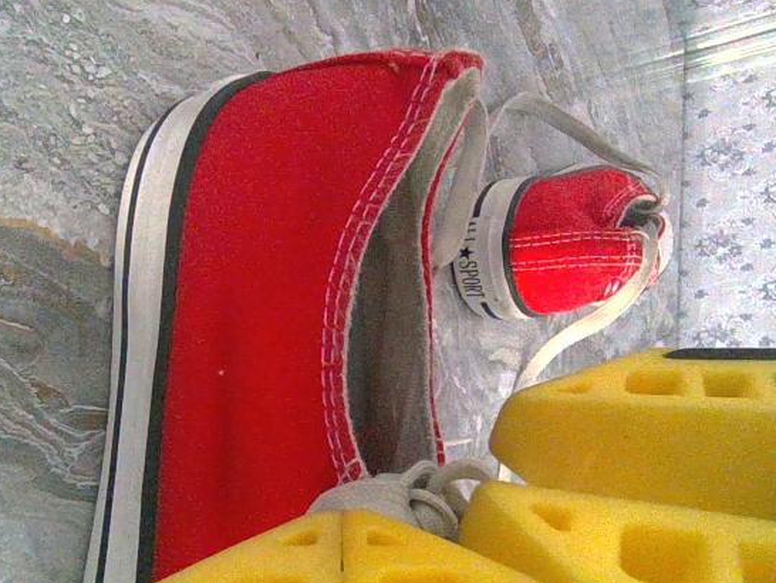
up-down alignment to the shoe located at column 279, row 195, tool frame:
up by 4.8 cm
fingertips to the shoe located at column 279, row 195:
6.5 cm
